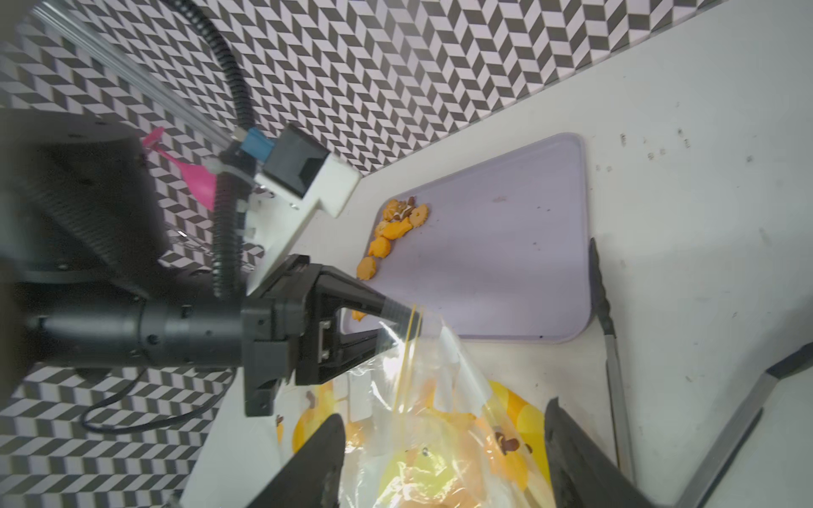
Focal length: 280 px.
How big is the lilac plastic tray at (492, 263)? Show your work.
Real size: about 27.6 cm
Edge pixels: (393, 243), (588, 236)
Size in the image = sqrt((588 - 393)^2 + (243 - 236)^2) = 195 px
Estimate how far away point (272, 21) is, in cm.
49.1
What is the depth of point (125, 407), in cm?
57.2
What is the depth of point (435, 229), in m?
0.434
